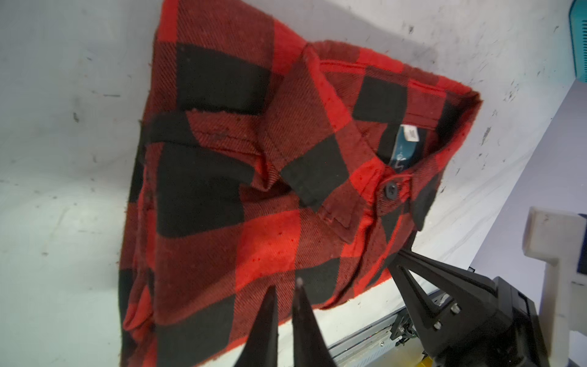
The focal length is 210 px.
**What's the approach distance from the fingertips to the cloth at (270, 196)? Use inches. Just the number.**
1.2

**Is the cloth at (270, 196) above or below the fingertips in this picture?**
above

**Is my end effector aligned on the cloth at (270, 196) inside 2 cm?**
no

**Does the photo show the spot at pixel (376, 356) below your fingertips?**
yes

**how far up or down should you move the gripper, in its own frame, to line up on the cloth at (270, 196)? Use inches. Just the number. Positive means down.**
-1.3

